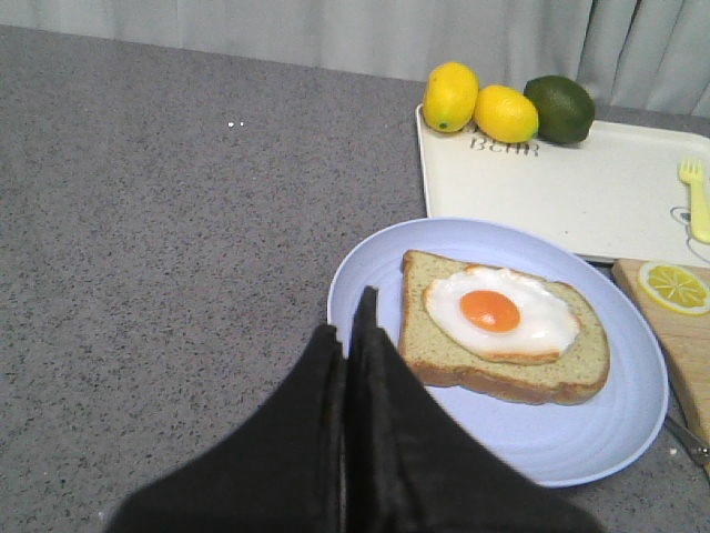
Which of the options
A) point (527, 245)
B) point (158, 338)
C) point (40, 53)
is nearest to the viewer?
point (158, 338)

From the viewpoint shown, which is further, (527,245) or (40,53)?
(40,53)

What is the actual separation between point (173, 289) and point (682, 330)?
1.235 feet

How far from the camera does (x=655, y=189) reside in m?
0.584

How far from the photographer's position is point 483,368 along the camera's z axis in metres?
0.347

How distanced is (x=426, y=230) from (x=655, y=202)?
10.89 inches

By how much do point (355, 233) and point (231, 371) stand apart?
0.171 meters

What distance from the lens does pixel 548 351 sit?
1.162ft

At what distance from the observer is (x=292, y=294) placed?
408 mm

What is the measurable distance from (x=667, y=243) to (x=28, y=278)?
0.537 m

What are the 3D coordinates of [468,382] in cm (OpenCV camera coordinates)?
(7.3, 9.1, 35.2)

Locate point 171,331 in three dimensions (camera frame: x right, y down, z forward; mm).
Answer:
(-125, 61, 370)

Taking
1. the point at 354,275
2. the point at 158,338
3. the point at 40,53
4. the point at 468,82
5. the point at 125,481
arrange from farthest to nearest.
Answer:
the point at 40,53 → the point at 468,82 → the point at 354,275 → the point at 158,338 → the point at 125,481

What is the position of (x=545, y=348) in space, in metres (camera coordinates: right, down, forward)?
(0.123, 0.069, 0.355)

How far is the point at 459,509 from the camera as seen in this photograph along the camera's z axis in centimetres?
5.9

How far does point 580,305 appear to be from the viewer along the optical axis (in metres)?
0.400

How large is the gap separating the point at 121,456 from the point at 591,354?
0.978 feet

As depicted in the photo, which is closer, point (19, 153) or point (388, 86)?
point (19, 153)

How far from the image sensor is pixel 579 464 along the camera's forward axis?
31.6 centimetres

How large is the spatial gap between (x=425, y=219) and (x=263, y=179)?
167 mm

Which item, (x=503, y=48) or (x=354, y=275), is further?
(x=503, y=48)

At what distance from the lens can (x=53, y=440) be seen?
0.304 metres

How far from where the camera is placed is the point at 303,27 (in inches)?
27.52
